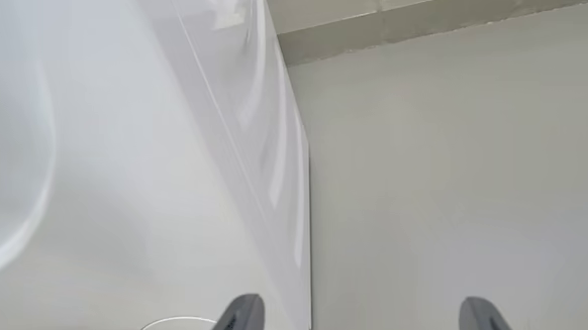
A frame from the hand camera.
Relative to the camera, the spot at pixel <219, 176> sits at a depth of 0.360m.
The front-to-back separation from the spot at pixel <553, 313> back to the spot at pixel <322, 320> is 0.084m.
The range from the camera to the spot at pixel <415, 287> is 0.550m.
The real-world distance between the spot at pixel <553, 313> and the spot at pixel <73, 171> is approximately 0.452m.
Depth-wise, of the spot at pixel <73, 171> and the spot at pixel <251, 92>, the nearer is the spot at pixel <73, 171>.
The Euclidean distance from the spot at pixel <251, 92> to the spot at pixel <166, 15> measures 0.175m.
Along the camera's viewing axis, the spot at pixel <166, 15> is 0.320m out.
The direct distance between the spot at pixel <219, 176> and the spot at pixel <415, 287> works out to 0.300m.
